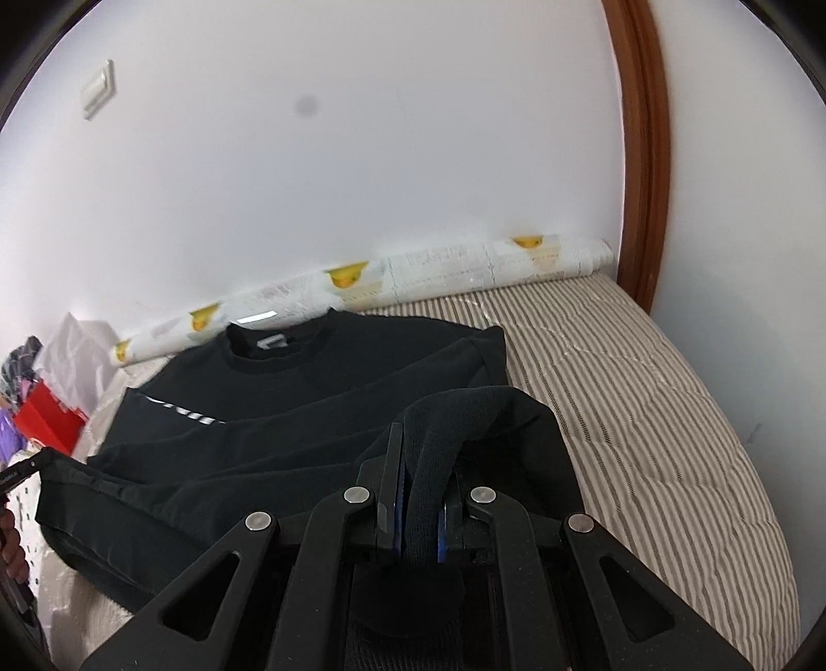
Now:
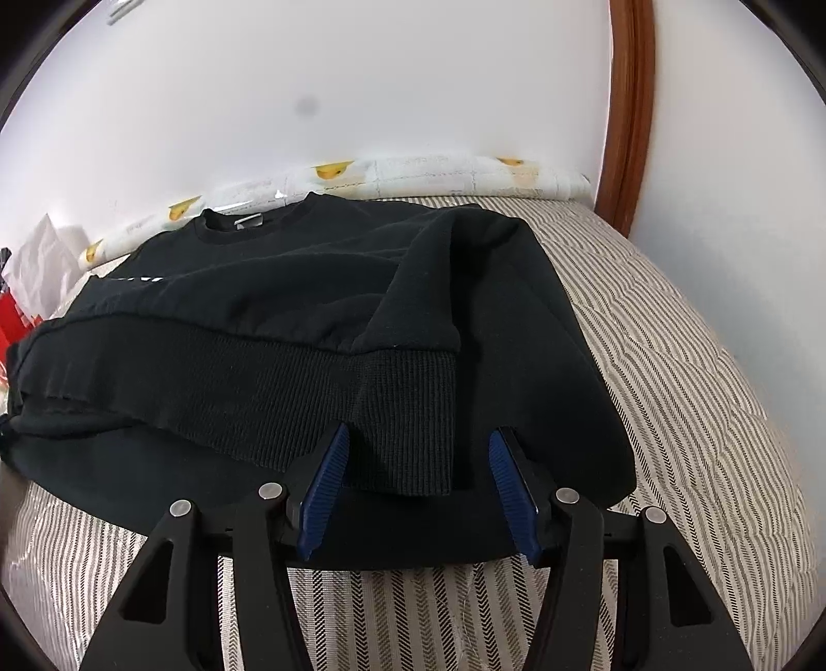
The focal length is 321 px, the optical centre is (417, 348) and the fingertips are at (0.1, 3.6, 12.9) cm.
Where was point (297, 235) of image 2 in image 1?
[321, 365]
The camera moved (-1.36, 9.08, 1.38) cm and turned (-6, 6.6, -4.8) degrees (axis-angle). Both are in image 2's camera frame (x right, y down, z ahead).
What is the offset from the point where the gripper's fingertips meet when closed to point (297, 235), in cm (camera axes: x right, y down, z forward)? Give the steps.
Same point in image 1: (321, 365)
Lens distortion: too large to triangulate
Estimated depth ≈ 29.0 cm
Right of the camera ≈ -12.0 cm
Down from the camera ≈ -11.3 cm
Offset = (right, down, depth) - fingertips = (-12.0, -11.3, 29.0) - (0.1, 3.6, 12.9) = (-12.1, -14.9, 16.1) cm
Between the fingers? no
